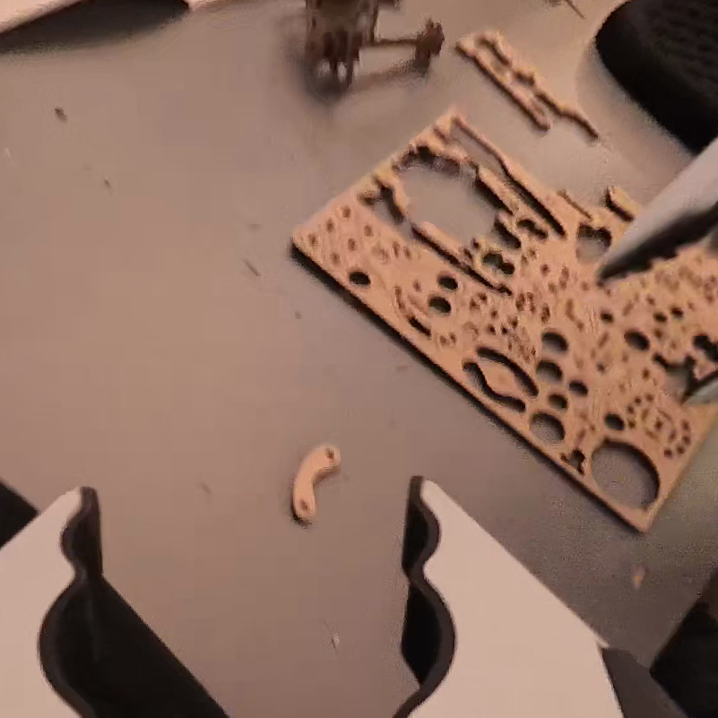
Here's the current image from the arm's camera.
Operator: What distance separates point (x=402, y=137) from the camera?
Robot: About 15.1 inches.
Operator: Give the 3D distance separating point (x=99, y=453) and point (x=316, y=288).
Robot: About 4.6 inches.
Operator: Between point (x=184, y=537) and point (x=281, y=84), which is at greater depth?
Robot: Point (x=281, y=84).
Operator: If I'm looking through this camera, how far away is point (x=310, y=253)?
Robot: About 12.3 inches.
